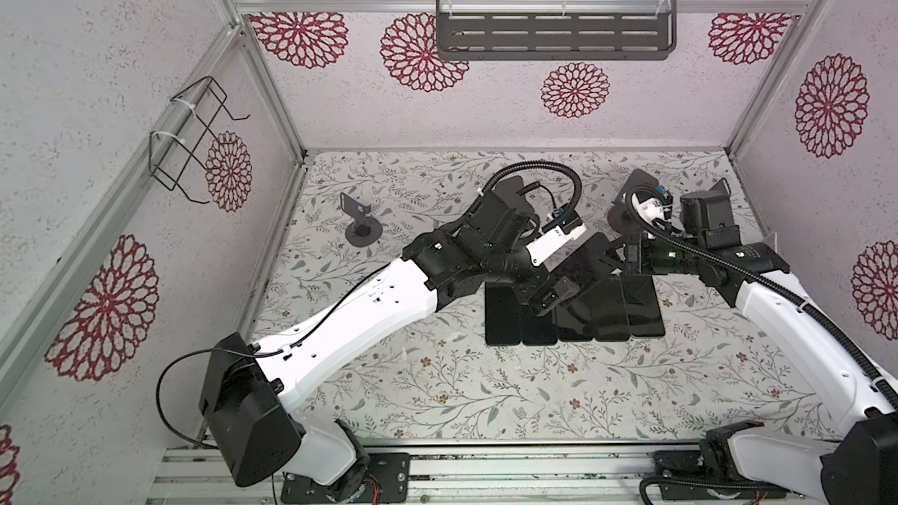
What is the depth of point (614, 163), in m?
1.220
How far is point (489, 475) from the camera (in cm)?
77.1
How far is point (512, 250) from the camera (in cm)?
62.8
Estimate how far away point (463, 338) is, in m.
0.913
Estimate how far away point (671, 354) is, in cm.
88.9
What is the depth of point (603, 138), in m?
1.283
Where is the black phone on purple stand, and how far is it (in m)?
(505, 322), 0.926 m
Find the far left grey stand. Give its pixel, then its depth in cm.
(365, 230), 106.4 cm
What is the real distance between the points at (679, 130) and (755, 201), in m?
0.265
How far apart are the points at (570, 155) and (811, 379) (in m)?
0.826
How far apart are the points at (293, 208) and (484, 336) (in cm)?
59.1
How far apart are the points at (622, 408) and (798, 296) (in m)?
0.423
